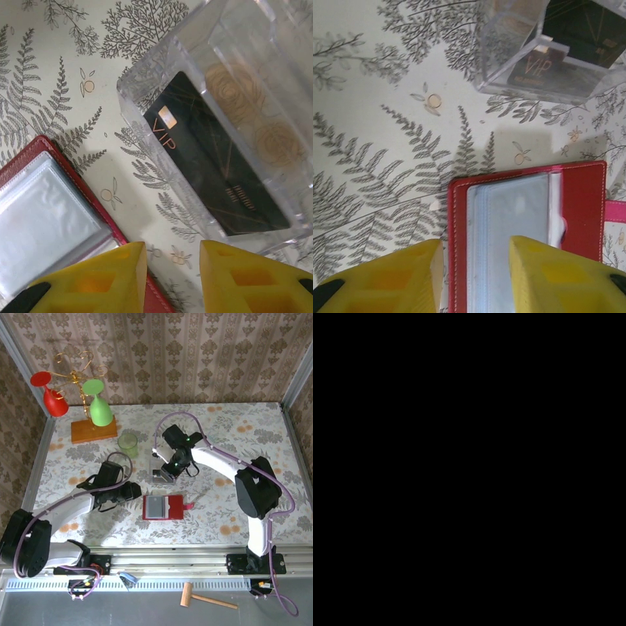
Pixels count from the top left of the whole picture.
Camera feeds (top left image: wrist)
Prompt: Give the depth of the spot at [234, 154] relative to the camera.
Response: 4.4 inches.

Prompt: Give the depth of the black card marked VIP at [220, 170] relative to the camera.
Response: 4.7 inches.

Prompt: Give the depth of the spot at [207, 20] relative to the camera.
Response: 5.9 inches.

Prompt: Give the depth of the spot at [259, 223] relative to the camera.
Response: 4.7 inches.

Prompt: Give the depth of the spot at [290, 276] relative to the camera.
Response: 2.4 inches.

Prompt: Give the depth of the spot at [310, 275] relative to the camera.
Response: 2.5 inches.

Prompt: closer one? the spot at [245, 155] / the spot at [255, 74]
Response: The spot at [245, 155].

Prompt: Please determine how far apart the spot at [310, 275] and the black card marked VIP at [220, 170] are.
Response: 2.4 inches.

